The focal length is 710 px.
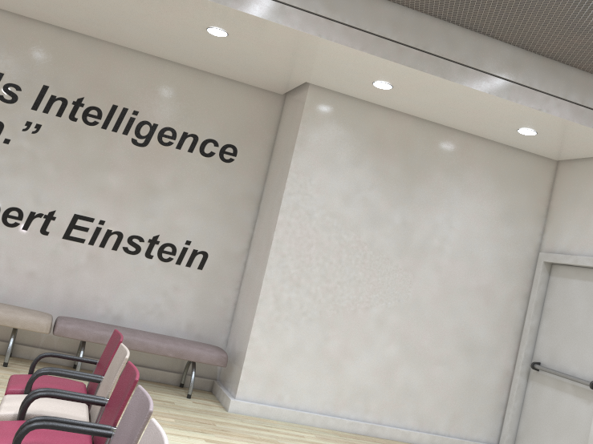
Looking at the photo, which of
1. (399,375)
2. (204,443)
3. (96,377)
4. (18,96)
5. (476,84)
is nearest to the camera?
(96,377)

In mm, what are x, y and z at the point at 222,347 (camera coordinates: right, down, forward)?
(-846, 1435, 8136)

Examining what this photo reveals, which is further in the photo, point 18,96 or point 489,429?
point 489,429

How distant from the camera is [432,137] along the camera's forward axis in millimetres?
7975

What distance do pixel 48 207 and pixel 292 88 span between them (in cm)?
294

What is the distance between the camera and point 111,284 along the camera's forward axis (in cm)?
773

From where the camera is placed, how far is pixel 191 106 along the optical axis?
7979 millimetres

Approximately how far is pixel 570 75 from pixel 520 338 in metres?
3.19

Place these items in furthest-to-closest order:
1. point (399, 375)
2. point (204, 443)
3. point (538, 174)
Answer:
point (538, 174) > point (399, 375) > point (204, 443)

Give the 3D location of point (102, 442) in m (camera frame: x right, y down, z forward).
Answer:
(-1.00, 1.13, 3.64)

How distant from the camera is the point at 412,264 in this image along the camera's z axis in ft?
26.0

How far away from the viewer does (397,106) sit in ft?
24.9

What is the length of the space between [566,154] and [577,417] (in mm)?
2828

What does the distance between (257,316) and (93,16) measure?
340 cm

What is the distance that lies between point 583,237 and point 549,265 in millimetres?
607

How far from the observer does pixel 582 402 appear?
7328 mm

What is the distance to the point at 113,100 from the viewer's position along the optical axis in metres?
7.71

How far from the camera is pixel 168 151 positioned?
26.0 ft

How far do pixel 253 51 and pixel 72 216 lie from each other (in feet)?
8.78

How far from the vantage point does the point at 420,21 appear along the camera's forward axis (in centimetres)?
621

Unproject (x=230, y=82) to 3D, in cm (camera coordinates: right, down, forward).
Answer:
(-76, -160, 812)

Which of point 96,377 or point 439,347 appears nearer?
point 96,377

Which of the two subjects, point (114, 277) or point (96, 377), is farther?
point (114, 277)
